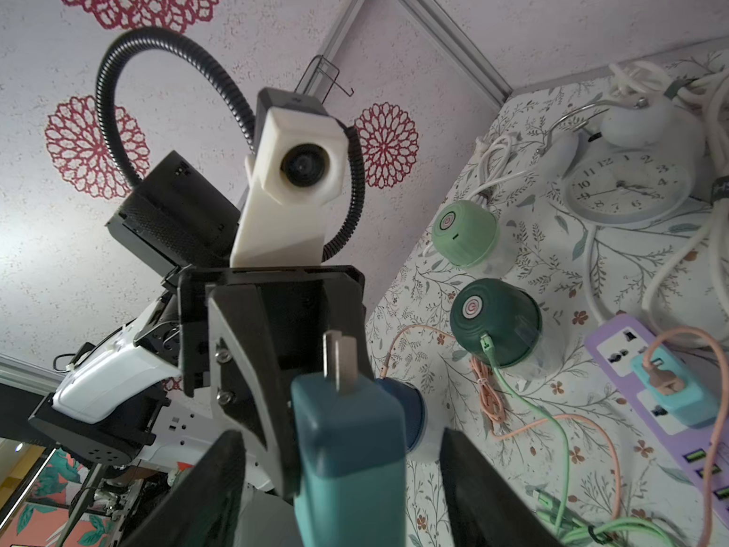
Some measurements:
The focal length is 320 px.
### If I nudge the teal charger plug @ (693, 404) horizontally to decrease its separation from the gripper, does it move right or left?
left

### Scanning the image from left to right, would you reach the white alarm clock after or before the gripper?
after

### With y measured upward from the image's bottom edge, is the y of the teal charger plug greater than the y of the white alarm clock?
no

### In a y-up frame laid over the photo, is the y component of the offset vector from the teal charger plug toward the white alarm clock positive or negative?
positive

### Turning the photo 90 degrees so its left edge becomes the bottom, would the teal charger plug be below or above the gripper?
above

